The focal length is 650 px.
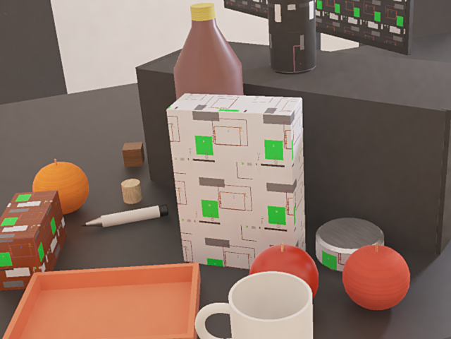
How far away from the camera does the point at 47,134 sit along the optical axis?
1.318m

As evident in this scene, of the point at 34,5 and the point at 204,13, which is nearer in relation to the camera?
the point at 204,13

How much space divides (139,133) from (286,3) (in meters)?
0.508

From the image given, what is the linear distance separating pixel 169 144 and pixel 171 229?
0.155m

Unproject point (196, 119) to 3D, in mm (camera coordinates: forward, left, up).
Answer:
(756, 33, 59)

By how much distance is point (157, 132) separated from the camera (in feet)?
3.378

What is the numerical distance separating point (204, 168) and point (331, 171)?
18.7 centimetres

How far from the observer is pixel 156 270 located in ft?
2.622

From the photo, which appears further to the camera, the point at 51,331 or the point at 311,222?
the point at 311,222

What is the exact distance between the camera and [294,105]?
0.742 metres

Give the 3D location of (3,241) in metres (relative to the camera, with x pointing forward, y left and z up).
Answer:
(0.792, 0.270, -0.087)

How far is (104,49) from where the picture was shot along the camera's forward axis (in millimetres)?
3247

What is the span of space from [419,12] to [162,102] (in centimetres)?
133.8

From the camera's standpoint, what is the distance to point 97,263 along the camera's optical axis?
2.842 feet

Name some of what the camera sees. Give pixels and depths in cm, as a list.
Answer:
- cylinder (131, 191): 100.6 cm
- box (29, 237): 79.1 cm

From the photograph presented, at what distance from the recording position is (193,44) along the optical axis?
2.642 ft

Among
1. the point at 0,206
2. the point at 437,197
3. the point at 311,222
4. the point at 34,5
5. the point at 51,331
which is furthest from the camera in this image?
the point at 34,5

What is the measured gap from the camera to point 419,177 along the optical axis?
796mm
